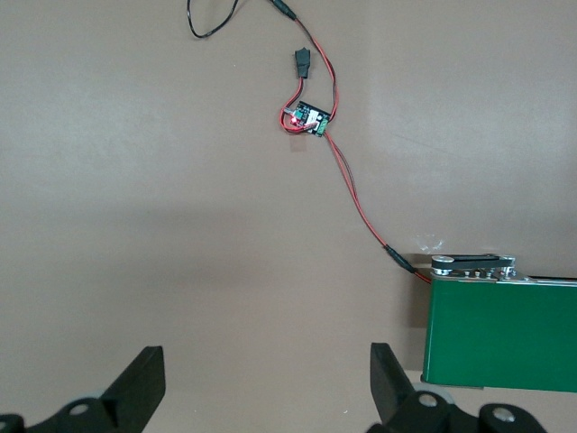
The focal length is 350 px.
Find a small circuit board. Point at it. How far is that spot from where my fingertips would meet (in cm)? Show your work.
Where the fingertips would meet: at (269, 352), depth ≈ 16.4 cm
Small circuit board: at (307, 115), depth ≈ 49.2 cm
Forward = object depth - fingertip depth = 49.2 - 16.4 = 32.8 cm
Right of the fingertips ≈ 3.4 cm
Down from the fingertips ≈ -21.1 cm
Total distance = √(forward² + right² + down²) = √(32.8² + 3.4² + (-21.1)²) = 39.1 cm
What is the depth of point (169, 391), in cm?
57.7
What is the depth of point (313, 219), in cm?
52.4
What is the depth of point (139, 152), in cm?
52.2
